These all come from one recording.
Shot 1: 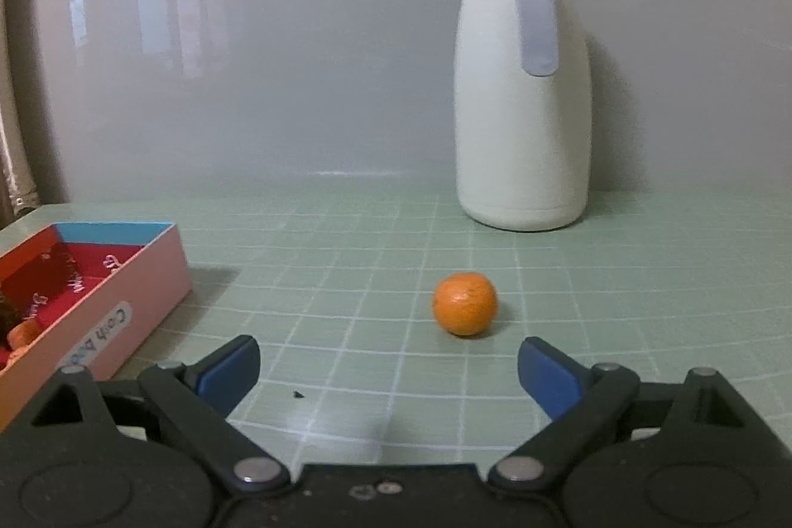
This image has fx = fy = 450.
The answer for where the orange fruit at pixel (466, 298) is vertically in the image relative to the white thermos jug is down.
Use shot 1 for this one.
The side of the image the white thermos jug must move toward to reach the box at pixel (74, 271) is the left.
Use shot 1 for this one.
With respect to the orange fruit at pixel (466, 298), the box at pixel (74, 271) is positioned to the left in the frame.
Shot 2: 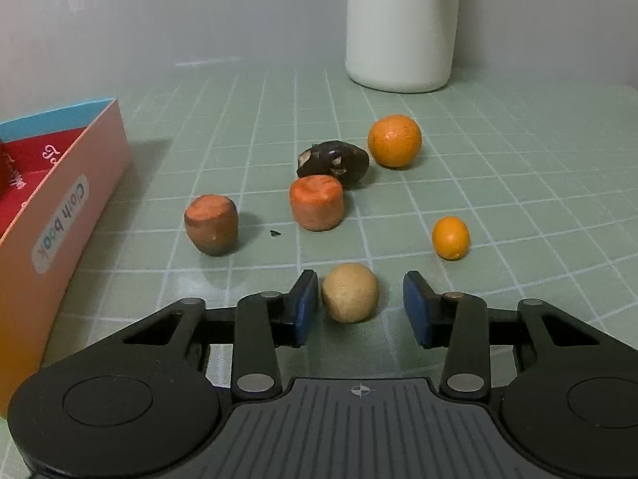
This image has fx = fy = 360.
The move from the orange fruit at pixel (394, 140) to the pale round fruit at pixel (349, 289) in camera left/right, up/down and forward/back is 2.7 cm to the left, 7.4 cm down and 9.3 cm back.
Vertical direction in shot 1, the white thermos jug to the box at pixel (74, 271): down.
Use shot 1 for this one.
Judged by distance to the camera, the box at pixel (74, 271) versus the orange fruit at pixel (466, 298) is farther.
